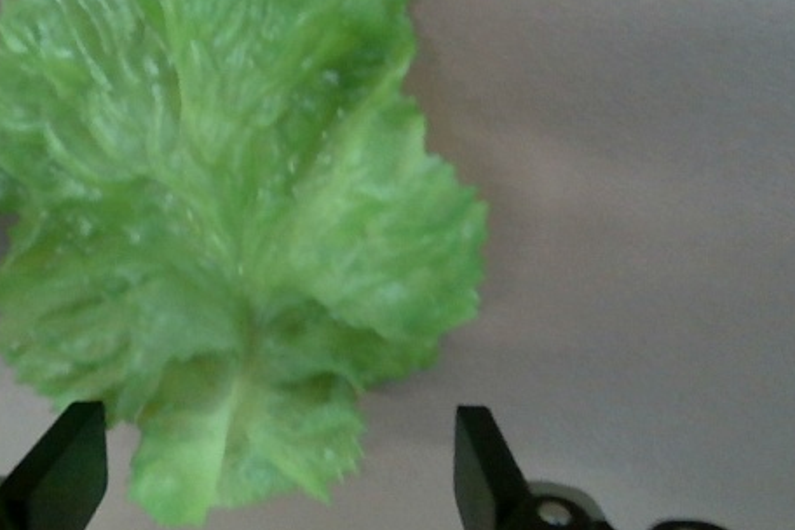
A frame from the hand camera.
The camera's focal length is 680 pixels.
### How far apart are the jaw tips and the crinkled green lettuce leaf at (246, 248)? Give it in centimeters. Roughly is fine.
5cm

